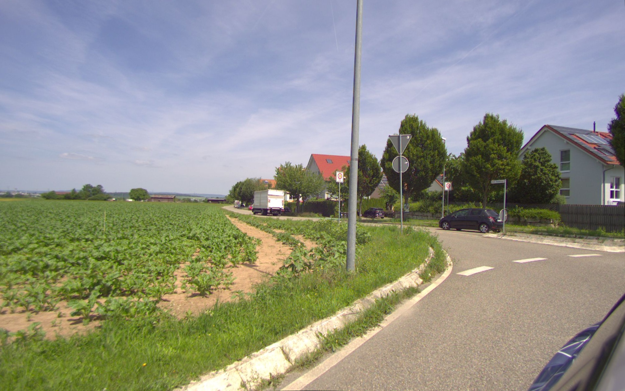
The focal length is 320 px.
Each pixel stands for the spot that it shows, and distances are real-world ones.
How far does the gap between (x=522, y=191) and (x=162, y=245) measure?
29.4 meters

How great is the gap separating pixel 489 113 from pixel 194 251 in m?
23.9

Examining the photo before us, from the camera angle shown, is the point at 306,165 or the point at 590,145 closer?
the point at 590,145

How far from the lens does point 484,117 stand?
2509 cm

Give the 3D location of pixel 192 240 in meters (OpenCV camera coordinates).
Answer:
(-4.92, 2.02, 13.76)

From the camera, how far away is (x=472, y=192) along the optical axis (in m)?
32.5

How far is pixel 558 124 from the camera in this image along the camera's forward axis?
34.0 m

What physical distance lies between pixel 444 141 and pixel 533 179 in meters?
7.75

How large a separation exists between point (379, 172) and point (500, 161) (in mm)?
14809

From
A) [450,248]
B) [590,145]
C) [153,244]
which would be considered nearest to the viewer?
[450,248]

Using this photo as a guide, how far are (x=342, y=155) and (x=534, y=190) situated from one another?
41.7 metres

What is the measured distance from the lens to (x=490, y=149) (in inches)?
927

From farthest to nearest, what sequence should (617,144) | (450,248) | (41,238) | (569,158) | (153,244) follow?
(569,158) → (617,144) → (41,238) → (153,244) → (450,248)

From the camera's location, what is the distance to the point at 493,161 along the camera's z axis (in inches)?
931

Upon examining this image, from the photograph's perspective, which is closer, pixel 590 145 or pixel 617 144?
pixel 617 144

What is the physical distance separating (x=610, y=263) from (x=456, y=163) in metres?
26.3

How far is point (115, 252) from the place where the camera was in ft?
28.4

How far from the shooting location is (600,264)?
26.2 ft

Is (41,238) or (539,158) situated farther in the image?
(539,158)

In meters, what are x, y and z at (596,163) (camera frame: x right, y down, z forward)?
(27.07, -2.53, 30.34)

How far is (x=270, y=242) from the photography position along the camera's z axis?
15972 mm

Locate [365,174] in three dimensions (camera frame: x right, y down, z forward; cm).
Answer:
(695, -198, 3954)

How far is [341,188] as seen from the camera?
4835 cm
